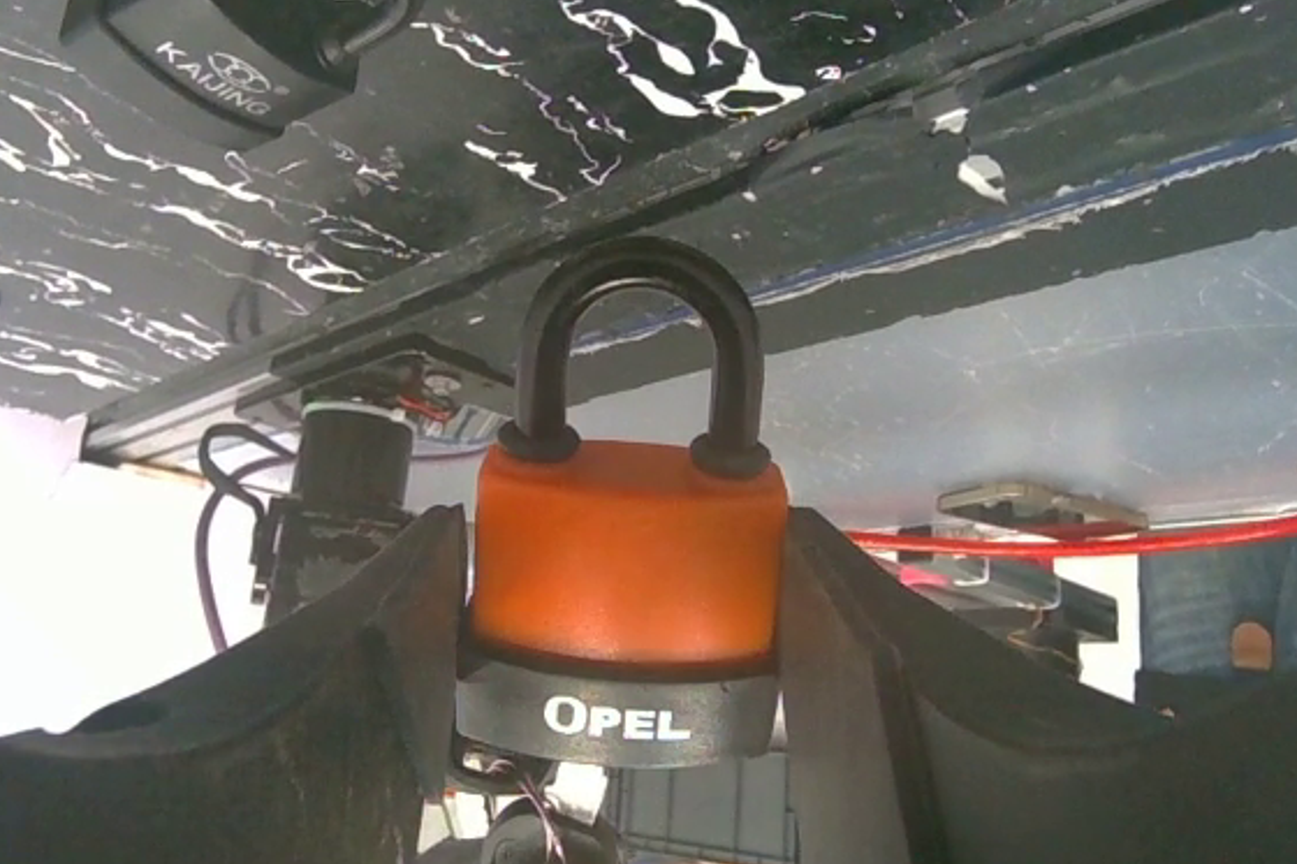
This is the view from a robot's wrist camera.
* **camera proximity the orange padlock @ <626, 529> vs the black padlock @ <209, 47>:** orange padlock
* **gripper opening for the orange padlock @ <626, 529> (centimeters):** 4.1
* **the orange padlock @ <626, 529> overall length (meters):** 0.071
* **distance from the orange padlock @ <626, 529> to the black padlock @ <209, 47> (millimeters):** 184
